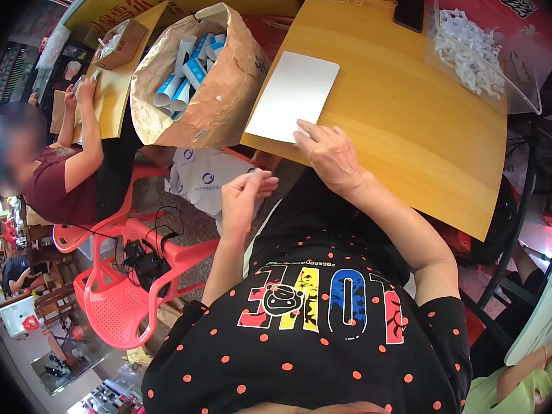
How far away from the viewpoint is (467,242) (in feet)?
1.299

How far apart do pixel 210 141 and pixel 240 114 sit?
0.328ft

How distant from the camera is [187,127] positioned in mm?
372

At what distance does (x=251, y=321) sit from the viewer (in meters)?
0.217

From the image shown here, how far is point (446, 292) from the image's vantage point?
0.205 metres

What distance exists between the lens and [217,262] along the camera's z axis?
362 millimetres

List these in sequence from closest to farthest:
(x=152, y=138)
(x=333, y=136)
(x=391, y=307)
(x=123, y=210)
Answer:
(x=391, y=307) < (x=333, y=136) < (x=152, y=138) < (x=123, y=210)

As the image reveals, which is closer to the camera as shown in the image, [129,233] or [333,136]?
[333,136]

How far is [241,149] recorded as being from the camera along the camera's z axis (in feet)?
2.185

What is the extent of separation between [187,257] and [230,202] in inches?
21.88

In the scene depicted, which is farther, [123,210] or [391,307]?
[123,210]

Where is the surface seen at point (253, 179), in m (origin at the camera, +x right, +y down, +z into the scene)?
(-0.038, -0.046, 0.350)

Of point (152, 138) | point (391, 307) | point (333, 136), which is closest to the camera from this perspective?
point (391, 307)

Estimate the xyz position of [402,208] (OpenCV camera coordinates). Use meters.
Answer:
(0.197, 0.003, 0.291)

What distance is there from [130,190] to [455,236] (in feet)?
4.215

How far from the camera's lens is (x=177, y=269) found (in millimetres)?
736

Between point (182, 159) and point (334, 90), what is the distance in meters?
0.715

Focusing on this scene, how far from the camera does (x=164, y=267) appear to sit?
2.642 ft

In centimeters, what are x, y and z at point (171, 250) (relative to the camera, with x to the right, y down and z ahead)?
(-42.5, 17.4, 77.3)

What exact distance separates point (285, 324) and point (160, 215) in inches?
46.80

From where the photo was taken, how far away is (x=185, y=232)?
111.7 cm

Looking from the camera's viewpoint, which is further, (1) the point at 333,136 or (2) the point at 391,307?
(1) the point at 333,136

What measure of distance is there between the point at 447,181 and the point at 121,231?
1233mm
